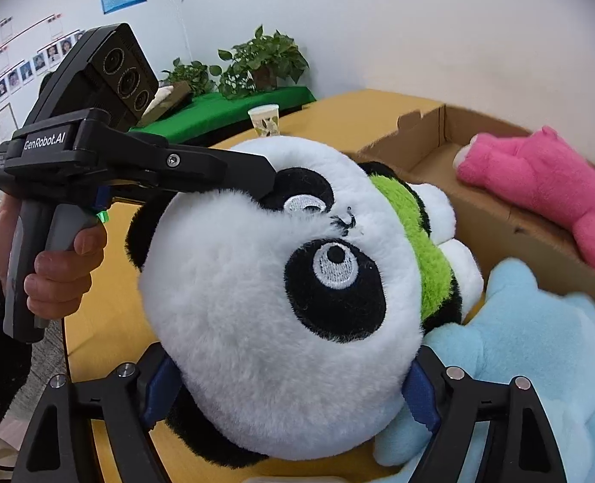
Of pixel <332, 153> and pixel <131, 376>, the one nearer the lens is pixel <131, 376>.
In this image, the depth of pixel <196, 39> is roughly 153.6 centimetres.
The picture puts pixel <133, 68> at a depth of 11.9 centimetres.
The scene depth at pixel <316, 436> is 7.8 centimetres.
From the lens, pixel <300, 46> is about 104.5 centimetres away.
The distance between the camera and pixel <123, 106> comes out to 12.7 centimetres.
